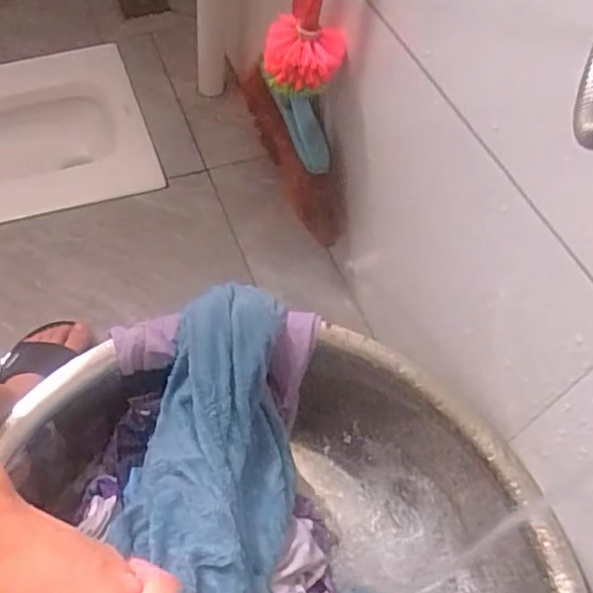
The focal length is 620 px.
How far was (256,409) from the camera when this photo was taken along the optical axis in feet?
2.24

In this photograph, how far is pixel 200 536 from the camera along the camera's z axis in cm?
56.2

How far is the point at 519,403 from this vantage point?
62.2 centimetres

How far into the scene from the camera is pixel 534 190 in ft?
1.74

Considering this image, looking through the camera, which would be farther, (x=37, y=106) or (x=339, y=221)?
(x=37, y=106)

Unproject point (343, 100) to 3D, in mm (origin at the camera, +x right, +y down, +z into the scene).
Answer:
(56, -254, 806)

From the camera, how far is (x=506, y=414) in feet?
2.11

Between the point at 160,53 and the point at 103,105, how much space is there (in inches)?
7.26

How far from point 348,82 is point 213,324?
349 millimetres

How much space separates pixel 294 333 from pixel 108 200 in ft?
1.59

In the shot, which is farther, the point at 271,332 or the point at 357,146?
the point at 357,146

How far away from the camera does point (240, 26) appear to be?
1294mm

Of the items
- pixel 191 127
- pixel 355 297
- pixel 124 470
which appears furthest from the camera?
pixel 191 127

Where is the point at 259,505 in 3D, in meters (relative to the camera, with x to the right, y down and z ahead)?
(-0.042, 0.207, 0.640)

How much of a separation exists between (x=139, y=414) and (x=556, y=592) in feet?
1.40

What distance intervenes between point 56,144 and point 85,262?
37.7 centimetres

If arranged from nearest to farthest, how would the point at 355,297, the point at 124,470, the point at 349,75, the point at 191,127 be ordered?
the point at 124,470, the point at 349,75, the point at 355,297, the point at 191,127

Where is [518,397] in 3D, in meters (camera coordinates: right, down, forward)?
(0.197, 0.090, 0.620)

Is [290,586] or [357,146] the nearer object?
[290,586]

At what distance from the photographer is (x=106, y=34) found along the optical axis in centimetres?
124.1

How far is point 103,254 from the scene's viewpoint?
0.93 metres

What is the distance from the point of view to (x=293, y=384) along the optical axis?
71.8cm

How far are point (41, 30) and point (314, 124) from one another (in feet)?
2.31
